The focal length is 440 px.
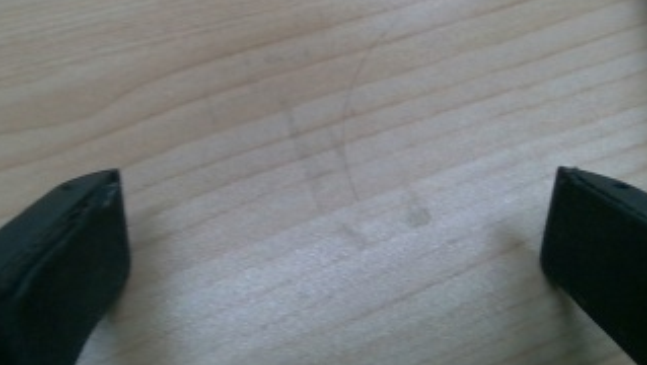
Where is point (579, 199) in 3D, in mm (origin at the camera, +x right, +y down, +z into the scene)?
(45, 3, 81)

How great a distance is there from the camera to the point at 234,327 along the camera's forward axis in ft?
0.311

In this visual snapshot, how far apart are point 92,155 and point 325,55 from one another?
0.069m

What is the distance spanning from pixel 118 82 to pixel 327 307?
0.271ft

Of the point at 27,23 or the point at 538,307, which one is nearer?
the point at 538,307

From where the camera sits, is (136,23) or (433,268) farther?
(136,23)

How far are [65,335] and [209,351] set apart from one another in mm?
34

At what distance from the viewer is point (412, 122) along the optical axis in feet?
0.386

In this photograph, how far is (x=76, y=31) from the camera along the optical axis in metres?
0.124

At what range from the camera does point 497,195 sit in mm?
111

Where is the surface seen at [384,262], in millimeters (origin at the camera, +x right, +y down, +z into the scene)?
(14, 18, 102)

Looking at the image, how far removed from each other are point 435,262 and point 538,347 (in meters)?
0.026

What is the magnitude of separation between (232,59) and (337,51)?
30 millimetres

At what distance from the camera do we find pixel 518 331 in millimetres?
98

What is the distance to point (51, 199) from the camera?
0.071 meters

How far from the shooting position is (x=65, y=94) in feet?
0.379

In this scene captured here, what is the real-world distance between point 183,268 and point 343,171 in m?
0.045

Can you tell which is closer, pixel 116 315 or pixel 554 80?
pixel 116 315

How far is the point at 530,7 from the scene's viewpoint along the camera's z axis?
0.448 feet

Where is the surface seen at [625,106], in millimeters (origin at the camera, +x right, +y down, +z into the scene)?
(81, -21, 123)

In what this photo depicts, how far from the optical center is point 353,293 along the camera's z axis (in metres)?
0.099
